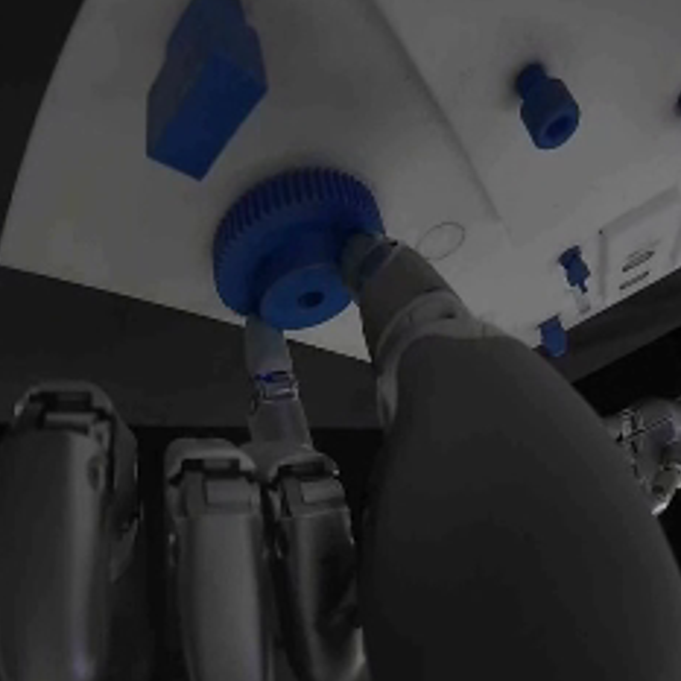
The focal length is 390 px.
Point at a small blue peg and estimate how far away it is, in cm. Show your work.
Pixel: (542, 100)
Edges: (525, 65), (563, 140)
Size in pixels = √((563 − 525)² + (140 − 65)²) = 84 px
True size ≈ 1.8 cm
Distance from the camera = focal length × true size / size in pixels = 390 × 1.8 / 84 = 8.4 cm
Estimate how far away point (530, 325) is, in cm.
30.3
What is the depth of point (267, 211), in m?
0.103
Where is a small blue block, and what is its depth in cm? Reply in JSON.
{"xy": [206, 80], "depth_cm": 5.2}
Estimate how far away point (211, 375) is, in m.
0.214
